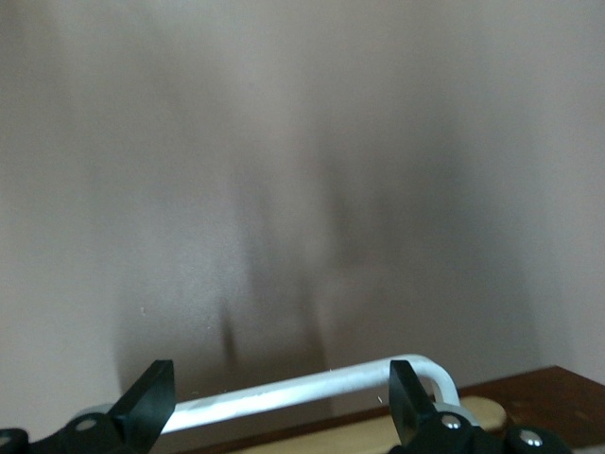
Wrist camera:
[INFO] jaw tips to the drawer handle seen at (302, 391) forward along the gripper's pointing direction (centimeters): 1.4
